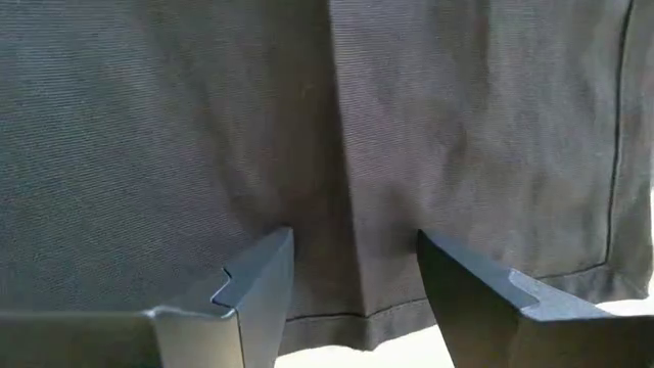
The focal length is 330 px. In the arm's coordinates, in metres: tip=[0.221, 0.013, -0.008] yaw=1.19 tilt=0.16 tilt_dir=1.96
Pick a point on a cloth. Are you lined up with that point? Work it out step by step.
Cloth: pixel (360, 121)
Spot straight below the gripper: (359, 240)
Gap right in the picture ≈ 0.000 m
Gap up in the picture ≈ 0.039 m
Picture right, in the arm's axes = (cos(yaw), sin(yaw)) = (cos(1.19), sin(1.19)) = (0.372, 0.928)
Picture up, in the arm's axes = (-sin(yaw), cos(yaw)) = (-0.928, 0.372)
Move = gap right * picture right + gap up * picture up = 0.000 * (0.372, 0.928) + 0.039 * (-0.928, 0.372) = (-0.036, 0.015) m
Goal = tip + move = (0.221, 0.013) + (-0.036, 0.015) = (0.185, 0.028) m
Distance to move = sqrt((-0.036)^2 + 0.015^2) = 0.039 m
Lined up (within 0.02 m)? 0.039 >= 0.02, so no
